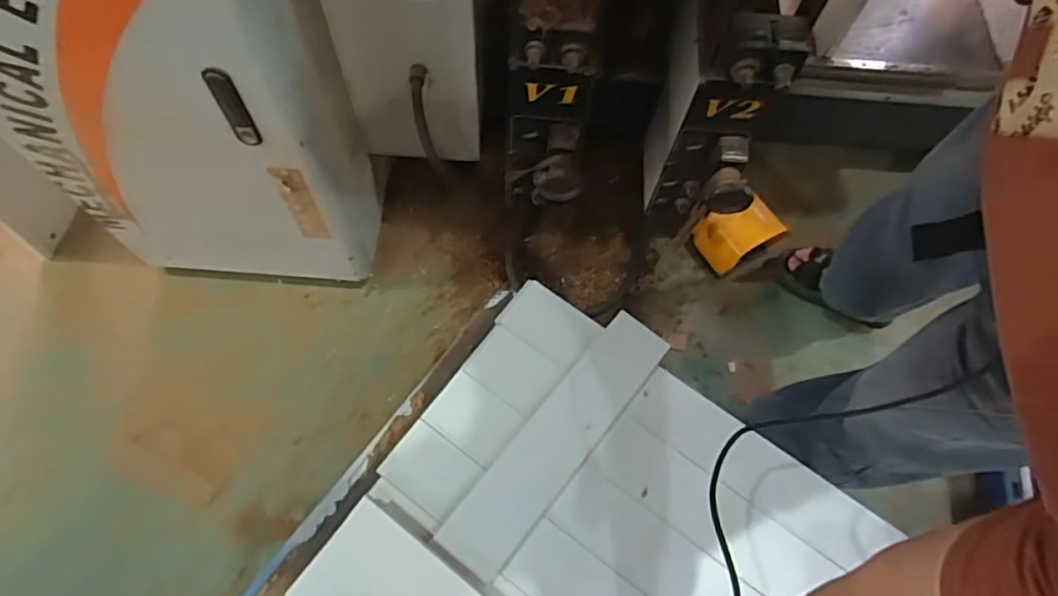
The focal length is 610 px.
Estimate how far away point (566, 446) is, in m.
0.744
